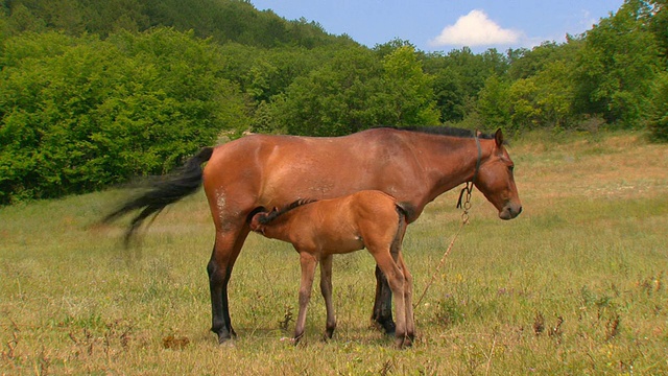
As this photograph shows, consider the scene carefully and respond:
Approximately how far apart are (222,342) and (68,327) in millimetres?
1994

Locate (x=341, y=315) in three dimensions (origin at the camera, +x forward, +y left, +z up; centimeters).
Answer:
(720, -9, -155)

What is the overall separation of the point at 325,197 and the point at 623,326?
128 inches

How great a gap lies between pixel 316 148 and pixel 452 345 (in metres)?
2.45

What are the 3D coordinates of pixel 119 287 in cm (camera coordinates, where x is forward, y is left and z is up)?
(938, 339, -157)

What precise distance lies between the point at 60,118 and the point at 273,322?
32301mm

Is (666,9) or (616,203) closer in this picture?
(616,203)

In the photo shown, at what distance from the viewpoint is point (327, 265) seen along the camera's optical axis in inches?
244

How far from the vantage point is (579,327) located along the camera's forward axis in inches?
235

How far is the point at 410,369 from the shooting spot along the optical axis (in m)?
4.83

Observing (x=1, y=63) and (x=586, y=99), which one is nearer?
(x=1, y=63)

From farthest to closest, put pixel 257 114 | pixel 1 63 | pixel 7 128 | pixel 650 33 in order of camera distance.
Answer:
pixel 257 114, pixel 650 33, pixel 1 63, pixel 7 128

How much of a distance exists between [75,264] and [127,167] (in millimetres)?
24909

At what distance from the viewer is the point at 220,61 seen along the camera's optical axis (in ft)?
174

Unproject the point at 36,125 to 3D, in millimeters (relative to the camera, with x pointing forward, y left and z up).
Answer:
(34062, 17088, 3561)

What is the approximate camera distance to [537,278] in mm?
8688

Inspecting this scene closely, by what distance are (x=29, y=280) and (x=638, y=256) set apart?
34.0 ft

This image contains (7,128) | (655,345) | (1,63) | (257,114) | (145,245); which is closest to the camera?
(655,345)

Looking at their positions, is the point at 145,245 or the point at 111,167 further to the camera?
the point at 111,167

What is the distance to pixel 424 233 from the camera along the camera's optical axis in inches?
696

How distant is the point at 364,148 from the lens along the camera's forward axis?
645 cm

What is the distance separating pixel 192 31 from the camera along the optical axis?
4919cm

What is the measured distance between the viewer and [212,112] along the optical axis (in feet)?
144
